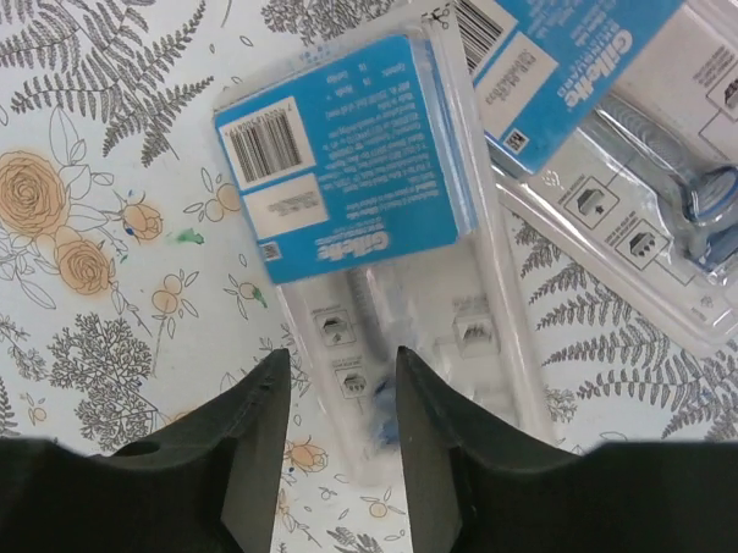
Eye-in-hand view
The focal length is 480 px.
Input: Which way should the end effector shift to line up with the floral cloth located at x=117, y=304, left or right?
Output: Left.
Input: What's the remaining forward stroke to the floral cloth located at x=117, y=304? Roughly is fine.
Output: 66mm.
